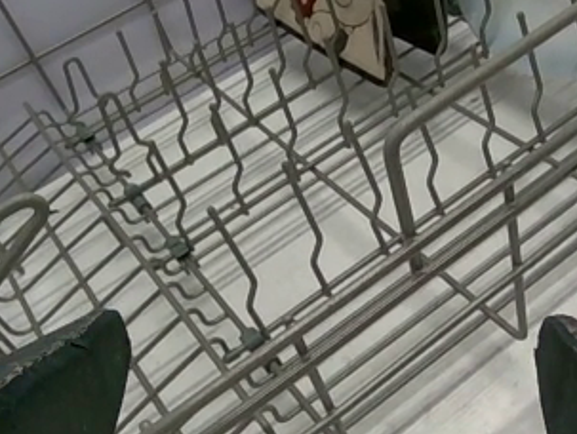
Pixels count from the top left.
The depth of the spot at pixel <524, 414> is 38.3 cm.
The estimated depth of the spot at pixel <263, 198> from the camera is 55.1 cm.
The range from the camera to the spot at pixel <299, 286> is 48.5 cm.
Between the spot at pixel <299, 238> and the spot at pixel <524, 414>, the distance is 19.9 cm.
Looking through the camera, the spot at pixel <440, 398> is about 40.5 cm away.
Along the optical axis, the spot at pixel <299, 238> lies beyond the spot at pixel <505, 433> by 13.8 cm.
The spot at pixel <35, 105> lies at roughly 65.7 cm from the camera.
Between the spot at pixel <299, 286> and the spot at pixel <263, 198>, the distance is 9.1 cm.
